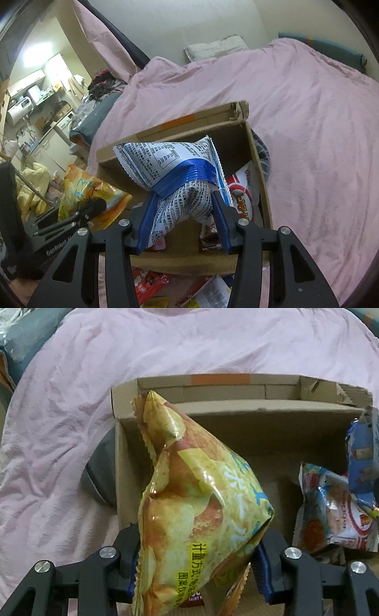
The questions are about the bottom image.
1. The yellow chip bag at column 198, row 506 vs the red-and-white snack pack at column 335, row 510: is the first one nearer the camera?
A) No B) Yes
B
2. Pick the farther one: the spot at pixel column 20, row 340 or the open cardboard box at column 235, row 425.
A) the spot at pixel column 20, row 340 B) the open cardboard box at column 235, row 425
A
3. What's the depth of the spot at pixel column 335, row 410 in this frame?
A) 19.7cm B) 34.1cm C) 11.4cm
A
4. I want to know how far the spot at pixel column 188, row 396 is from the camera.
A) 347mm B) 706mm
A
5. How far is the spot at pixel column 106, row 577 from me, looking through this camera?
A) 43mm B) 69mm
B
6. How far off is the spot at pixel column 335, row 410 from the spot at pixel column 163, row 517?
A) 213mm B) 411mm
A
